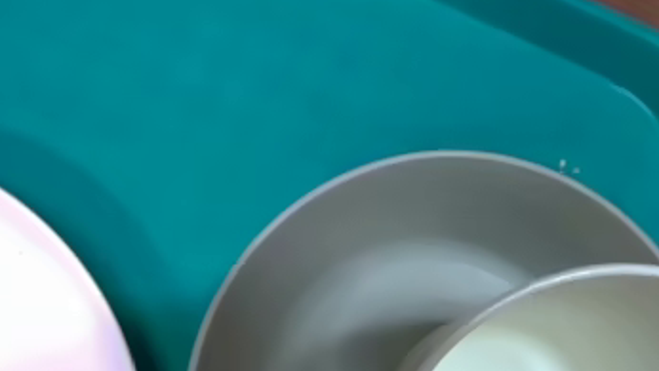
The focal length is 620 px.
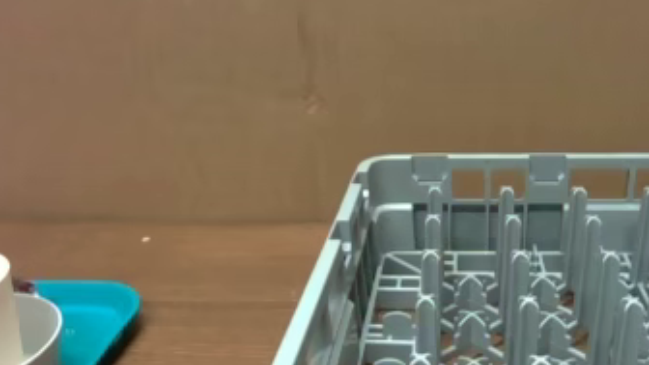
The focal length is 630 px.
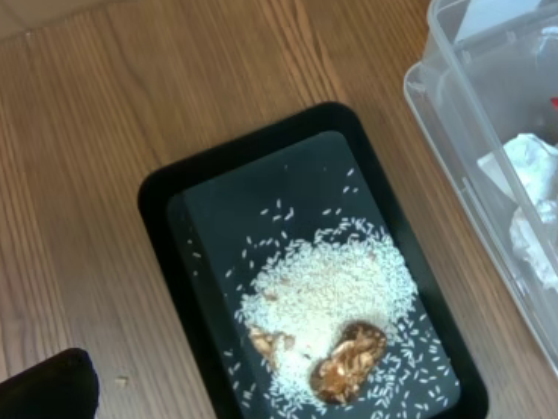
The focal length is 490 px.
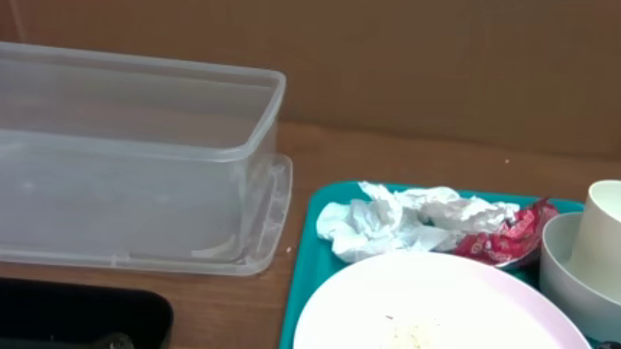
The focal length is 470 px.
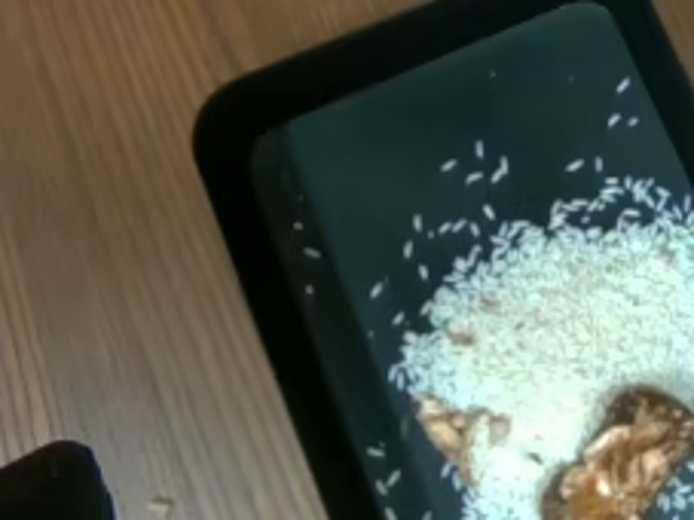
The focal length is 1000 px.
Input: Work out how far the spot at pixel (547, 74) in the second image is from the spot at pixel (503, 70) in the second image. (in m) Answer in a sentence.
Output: They're about 0.040 m apart.
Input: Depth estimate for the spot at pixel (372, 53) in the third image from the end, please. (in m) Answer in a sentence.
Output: I'd estimate 0.439 m.
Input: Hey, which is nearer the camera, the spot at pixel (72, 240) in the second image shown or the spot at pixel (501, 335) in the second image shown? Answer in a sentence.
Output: Pretty sure it's the spot at pixel (501, 335) in the second image shown.
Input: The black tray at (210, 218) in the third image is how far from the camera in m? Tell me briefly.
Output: Approximately 0.422 m.
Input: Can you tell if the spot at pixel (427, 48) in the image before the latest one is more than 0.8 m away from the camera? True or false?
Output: false
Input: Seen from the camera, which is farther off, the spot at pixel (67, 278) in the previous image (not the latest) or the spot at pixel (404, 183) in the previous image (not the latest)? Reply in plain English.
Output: the spot at pixel (404, 183) in the previous image (not the latest)
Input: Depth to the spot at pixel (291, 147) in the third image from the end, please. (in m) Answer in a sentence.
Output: The spot at pixel (291, 147) in the third image from the end sits about 0.426 m away.
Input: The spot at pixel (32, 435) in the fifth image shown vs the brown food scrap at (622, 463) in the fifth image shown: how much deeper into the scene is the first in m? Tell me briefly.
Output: Estimated 0.064 m.
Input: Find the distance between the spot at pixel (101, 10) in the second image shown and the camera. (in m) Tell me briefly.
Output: 0.622 m.
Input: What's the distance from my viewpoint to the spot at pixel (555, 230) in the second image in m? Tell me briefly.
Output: About 0.494 m from the camera.
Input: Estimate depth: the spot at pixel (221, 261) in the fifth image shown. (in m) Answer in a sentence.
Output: The spot at pixel (221, 261) in the fifth image shown sits about 0.432 m away.
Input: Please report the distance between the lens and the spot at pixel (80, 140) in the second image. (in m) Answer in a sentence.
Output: The camera is 0.678 m from the spot at pixel (80, 140) in the second image.
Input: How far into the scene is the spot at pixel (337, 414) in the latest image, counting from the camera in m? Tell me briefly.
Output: Roughly 0.415 m from the viewpoint.
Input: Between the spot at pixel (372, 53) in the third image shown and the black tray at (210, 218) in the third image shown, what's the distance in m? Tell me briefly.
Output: Straight line: 0.207 m.
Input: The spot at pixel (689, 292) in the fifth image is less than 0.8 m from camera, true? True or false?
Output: true
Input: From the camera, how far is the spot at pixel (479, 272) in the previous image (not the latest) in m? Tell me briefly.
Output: Looks like 0.334 m.
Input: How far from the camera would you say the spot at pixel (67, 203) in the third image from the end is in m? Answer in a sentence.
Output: It's roughly 0.437 m from the lens.
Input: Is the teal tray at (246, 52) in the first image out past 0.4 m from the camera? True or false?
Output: false
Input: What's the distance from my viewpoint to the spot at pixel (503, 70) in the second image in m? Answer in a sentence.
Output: It's 0.566 m away.
